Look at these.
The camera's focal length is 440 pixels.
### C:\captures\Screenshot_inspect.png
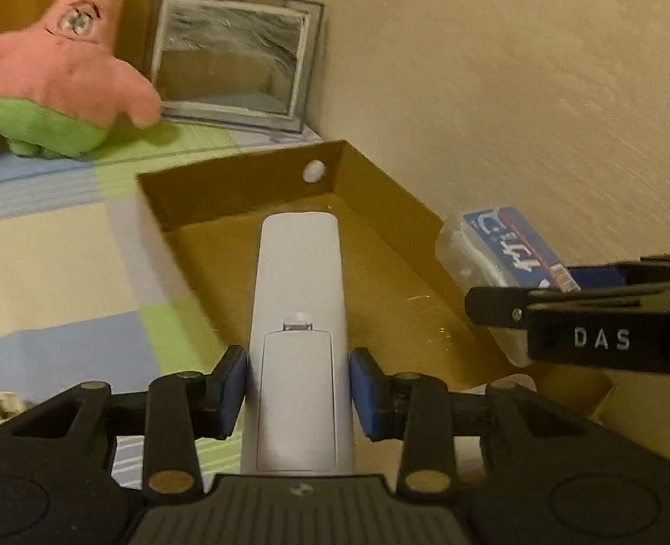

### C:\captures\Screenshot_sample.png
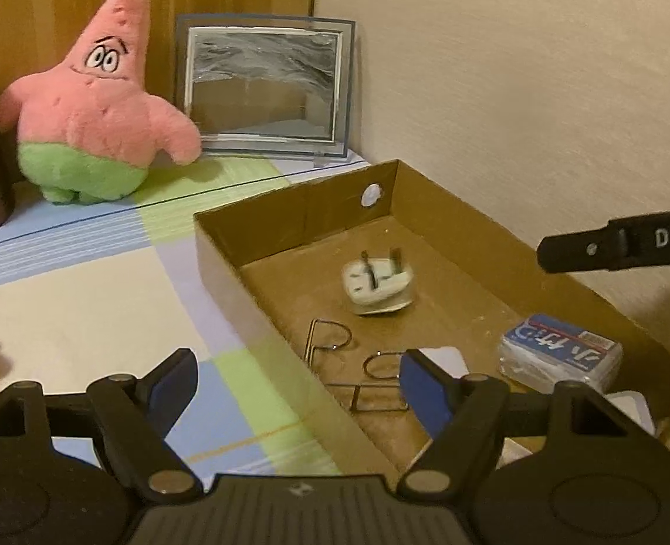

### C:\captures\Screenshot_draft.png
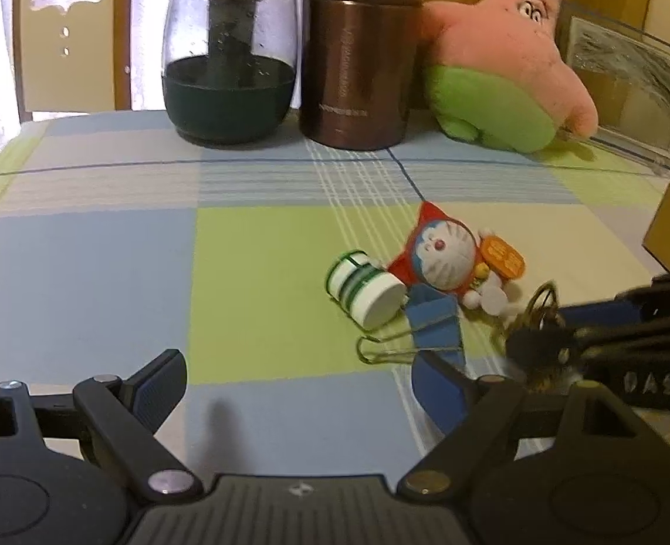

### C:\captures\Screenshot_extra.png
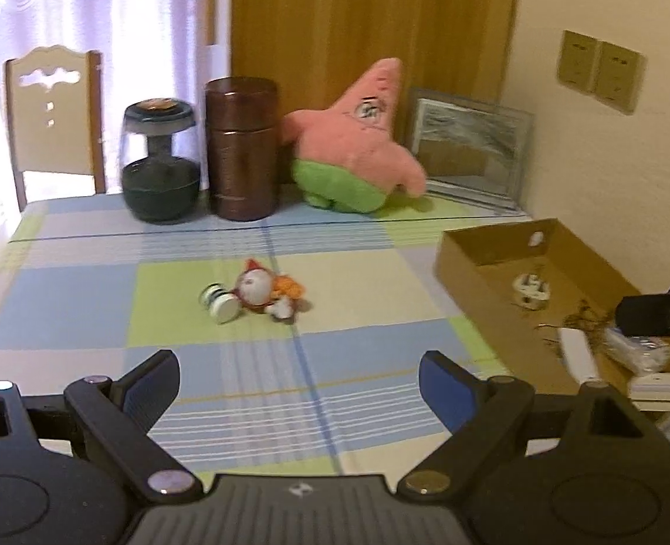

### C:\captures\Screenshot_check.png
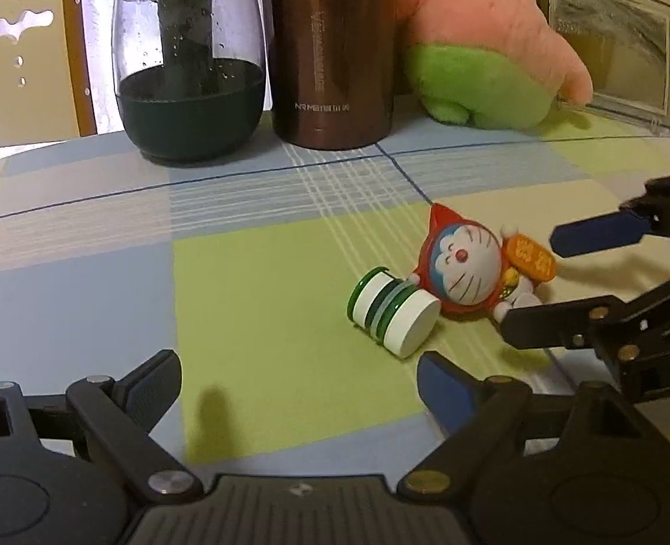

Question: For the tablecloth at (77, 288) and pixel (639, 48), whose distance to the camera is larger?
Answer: pixel (639, 48)

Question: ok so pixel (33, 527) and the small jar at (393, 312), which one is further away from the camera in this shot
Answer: the small jar at (393, 312)

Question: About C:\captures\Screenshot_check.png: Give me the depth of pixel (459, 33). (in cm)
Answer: 32.9 centimetres

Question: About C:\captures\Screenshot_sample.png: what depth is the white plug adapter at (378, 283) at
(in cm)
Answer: 33.6 centimetres

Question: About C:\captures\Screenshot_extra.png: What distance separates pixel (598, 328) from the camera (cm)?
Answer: 48.7 centimetres

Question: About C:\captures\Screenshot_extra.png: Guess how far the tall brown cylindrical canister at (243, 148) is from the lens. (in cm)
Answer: 57.0 centimetres

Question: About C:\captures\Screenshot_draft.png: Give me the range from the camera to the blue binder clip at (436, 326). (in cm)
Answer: 20.3 centimetres

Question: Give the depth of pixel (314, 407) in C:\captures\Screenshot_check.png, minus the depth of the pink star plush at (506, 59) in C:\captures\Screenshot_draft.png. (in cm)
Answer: -17.8 centimetres

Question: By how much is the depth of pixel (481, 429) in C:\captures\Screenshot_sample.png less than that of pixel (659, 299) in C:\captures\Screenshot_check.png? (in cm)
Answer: 3.9 centimetres

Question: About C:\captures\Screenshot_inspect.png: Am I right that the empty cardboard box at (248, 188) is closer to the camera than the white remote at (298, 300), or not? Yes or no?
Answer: no

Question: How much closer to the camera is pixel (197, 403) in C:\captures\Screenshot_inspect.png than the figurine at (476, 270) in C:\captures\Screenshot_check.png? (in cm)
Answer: 9.2 centimetres

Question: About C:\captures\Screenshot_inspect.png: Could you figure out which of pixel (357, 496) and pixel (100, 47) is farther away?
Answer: pixel (100, 47)

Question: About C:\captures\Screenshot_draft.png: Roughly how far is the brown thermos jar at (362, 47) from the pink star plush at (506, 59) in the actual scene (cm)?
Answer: 13.9 centimetres

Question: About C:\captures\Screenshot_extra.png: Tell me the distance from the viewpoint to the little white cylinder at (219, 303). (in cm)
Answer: 44.2 centimetres

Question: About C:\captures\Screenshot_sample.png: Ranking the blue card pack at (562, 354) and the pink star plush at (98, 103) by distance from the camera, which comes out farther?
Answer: the pink star plush

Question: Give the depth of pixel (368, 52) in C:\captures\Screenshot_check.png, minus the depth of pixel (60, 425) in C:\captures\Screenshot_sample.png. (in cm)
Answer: 23.6 centimetres

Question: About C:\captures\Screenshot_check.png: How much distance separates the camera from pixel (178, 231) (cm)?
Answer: 26.2 centimetres

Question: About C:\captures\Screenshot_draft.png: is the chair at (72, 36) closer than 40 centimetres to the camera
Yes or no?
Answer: no

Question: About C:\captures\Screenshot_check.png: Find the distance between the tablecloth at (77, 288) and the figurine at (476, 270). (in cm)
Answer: 21.2 centimetres

